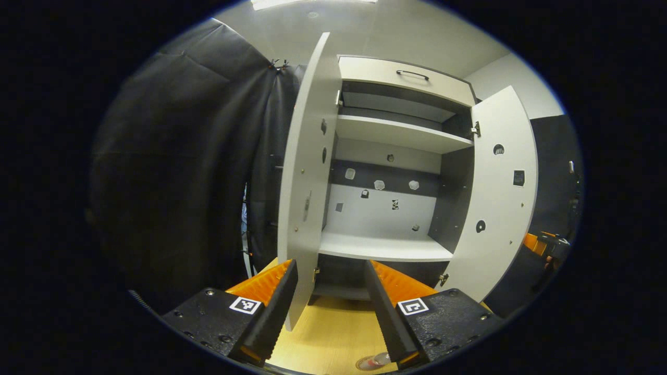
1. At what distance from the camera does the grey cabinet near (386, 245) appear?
Its depth is about 21 inches.
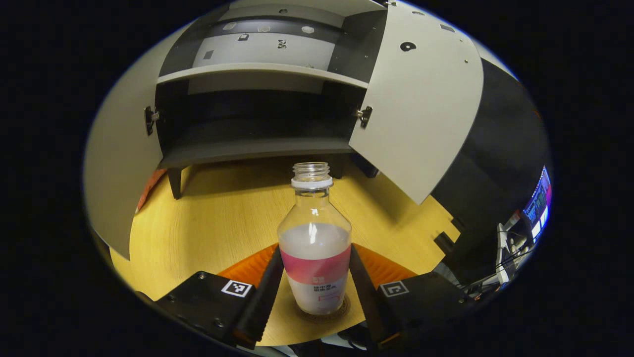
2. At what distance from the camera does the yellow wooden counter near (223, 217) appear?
Its depth is about 10 inches.
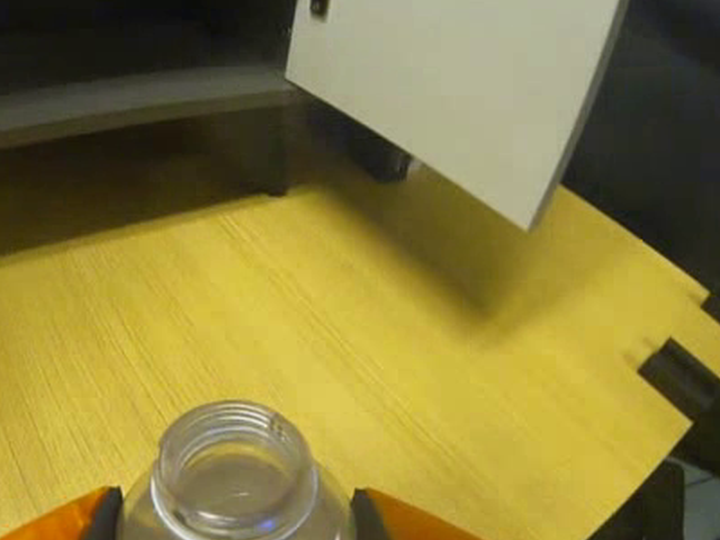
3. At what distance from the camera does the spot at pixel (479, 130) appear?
Its depth is about 11 inches.
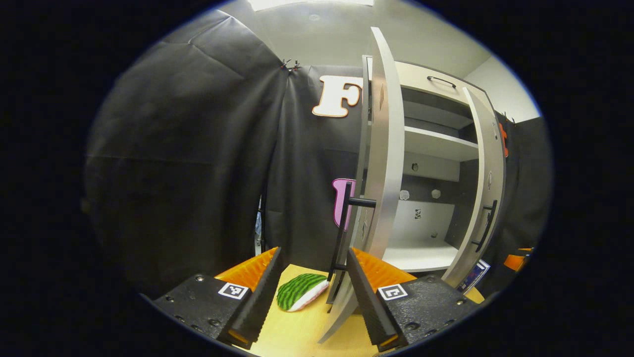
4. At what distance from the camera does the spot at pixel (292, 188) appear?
Its depth is about 27 inches.
